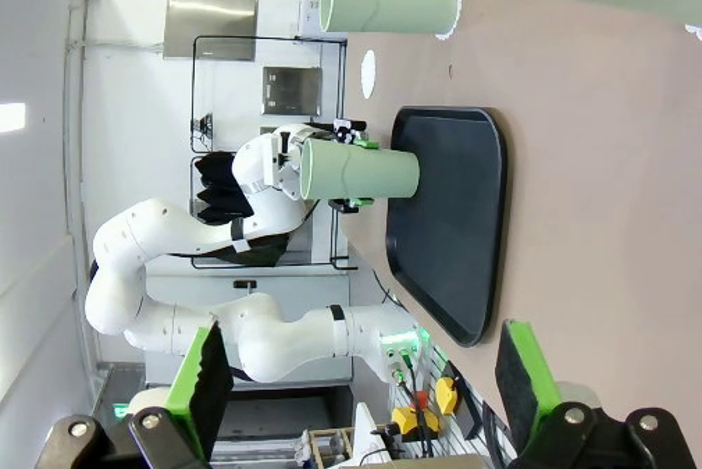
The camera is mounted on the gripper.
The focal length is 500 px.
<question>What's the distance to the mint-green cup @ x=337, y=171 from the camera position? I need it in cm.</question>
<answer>68.5</answer>
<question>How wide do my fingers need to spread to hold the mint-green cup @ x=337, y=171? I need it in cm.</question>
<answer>7.2</answer>
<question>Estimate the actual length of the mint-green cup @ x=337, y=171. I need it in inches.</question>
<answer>6.5</answer>
